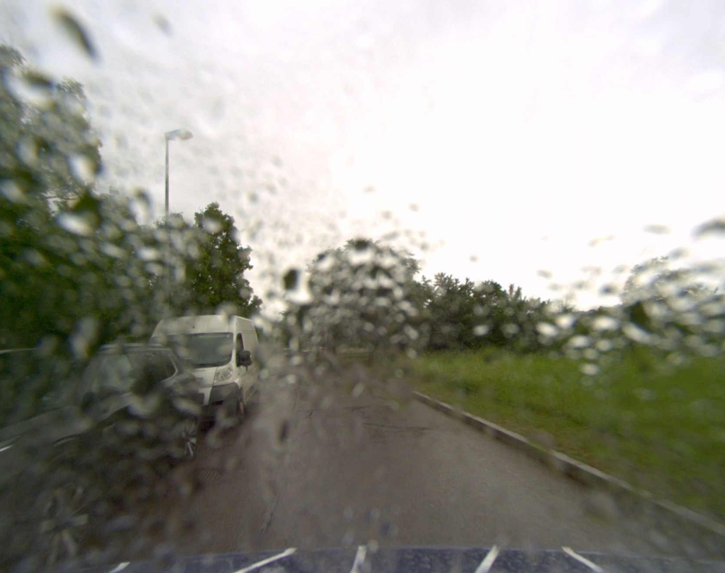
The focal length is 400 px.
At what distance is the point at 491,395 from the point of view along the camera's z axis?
9367mm

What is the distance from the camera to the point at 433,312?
28.0 m

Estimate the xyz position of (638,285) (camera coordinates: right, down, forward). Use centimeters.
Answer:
(1934, 1, 2810)

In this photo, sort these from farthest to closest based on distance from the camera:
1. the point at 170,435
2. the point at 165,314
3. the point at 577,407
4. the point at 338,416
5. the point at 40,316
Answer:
the point at 165,314 > the point at 338,416 > the point at 577,407 > the point at 40,316 > the point at 170,435

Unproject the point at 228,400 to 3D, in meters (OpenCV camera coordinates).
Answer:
(-2.62, 2.23, 7.56)

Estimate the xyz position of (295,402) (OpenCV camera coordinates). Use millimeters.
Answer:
(-2046, 3517, 11740)

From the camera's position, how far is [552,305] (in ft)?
90.2

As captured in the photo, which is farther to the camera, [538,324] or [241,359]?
[538,324]

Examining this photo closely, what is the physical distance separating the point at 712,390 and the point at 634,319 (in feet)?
76.4

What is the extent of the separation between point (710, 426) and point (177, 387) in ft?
24.3

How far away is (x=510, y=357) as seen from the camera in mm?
24122

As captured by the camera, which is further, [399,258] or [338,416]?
[399,258]

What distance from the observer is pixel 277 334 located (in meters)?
73.2

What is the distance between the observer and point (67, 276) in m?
5.19

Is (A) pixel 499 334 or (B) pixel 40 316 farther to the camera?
(A) pixel 499 334

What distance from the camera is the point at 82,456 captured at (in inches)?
121

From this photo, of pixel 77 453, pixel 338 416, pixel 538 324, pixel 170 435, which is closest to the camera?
pixel 77 453

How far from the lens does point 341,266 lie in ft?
81.5

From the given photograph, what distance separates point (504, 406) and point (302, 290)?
113 feet

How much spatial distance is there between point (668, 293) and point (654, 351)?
3.67 metres

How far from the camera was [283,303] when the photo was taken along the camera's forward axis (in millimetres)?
47937

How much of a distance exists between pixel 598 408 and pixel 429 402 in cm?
426

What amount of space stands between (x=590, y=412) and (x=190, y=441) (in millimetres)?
6617
